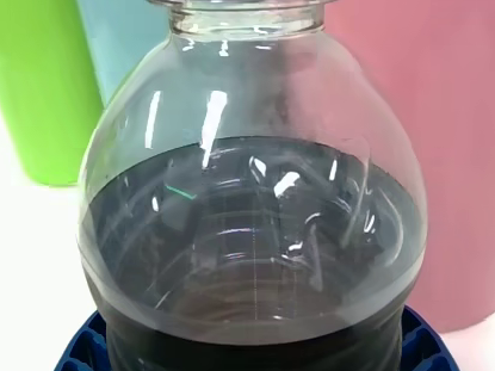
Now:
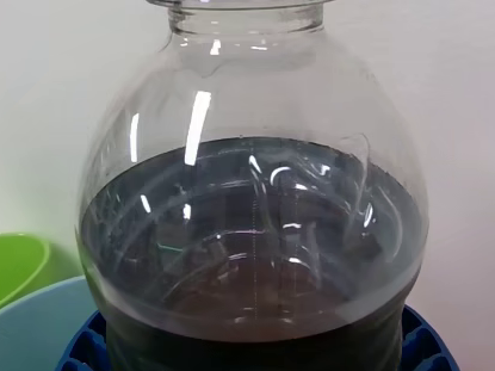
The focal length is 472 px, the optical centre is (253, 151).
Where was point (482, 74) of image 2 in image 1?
out of view
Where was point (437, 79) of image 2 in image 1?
out of view
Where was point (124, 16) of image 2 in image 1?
out of view
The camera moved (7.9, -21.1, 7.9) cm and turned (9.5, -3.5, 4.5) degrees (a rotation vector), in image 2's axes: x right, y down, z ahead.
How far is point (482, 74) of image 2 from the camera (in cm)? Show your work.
Same point in image 1: out of view, so can't triangulate
Depth by eye ≈ 19.7 cm
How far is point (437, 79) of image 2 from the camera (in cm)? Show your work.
Same point in image 1: out of view, so can't triangulate
Depth by eye ≈ 20.5 cm
